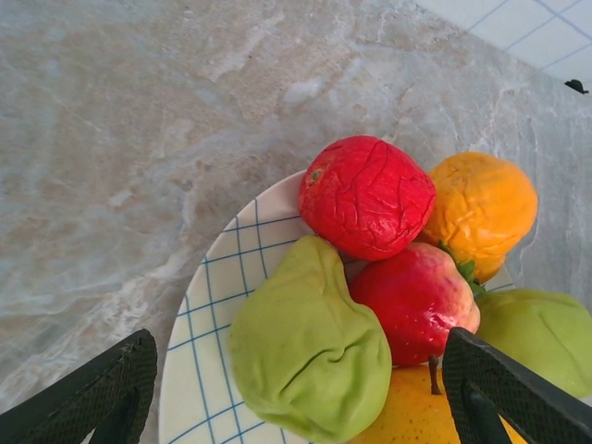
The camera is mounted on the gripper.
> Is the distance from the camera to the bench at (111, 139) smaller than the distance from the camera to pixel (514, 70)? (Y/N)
Y
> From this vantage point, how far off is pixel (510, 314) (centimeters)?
approx. 19.8 cm
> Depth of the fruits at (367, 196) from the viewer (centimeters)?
approx. 16.1 cm
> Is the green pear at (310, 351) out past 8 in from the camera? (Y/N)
N
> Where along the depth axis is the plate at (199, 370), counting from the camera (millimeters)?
approx. 158 mm
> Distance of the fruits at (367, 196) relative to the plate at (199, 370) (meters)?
approx. 0.107 m
